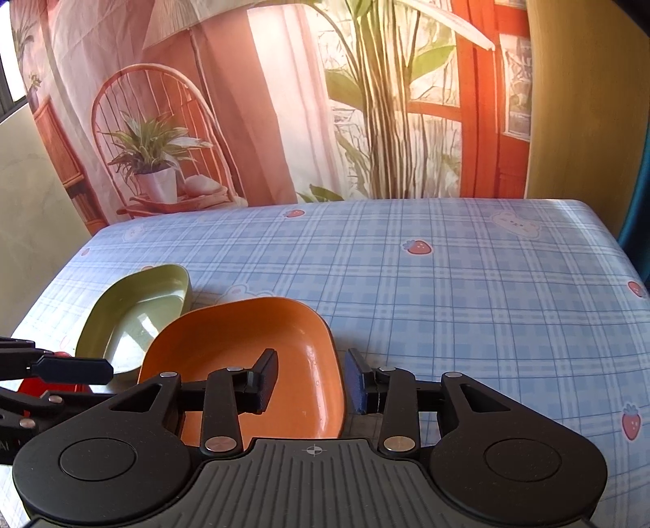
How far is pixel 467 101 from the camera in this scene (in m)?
0.312

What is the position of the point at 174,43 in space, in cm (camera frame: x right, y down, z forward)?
(-23.2, -40.6, 35.3)

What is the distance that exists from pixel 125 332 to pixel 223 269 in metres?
0.140

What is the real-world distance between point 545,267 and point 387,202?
22.7 centimetres

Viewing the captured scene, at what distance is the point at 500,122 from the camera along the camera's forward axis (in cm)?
31.0

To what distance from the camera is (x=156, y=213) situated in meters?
0.672

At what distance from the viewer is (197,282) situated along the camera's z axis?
0.339 meters

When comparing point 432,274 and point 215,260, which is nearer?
point 432,274

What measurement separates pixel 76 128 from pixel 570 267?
102.4 centimetres

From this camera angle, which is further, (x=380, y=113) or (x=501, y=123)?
(x=380, y=113)

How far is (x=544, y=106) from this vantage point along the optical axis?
10.63 inches

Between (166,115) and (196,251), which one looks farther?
(166,115)

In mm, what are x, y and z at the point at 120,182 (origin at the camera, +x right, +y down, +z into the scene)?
(-500, -263, 649)

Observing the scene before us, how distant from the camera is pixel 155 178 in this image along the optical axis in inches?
23.16

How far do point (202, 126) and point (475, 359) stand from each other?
0.542m

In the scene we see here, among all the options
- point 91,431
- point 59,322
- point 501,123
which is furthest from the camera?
point 59,322

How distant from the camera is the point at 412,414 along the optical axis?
69 mm

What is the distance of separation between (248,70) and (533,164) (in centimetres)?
44.7

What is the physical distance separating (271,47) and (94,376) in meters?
0.455

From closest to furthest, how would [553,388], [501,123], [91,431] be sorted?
[91,431], [553,388], [501,123]

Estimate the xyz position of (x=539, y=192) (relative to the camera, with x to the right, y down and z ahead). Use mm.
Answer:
(340, -136, 345)

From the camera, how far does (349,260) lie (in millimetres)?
311

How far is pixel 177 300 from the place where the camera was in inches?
12.07
